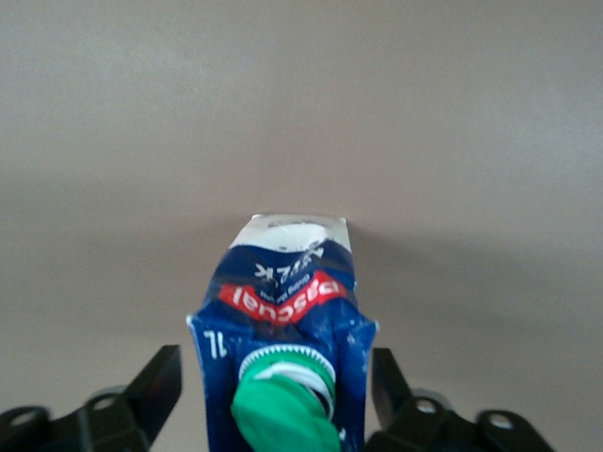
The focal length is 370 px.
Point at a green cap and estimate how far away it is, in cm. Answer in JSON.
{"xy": [279, 413], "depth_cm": 10.1}
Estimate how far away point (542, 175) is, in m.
0.280
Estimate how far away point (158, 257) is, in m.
0.305
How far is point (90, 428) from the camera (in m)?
0.098
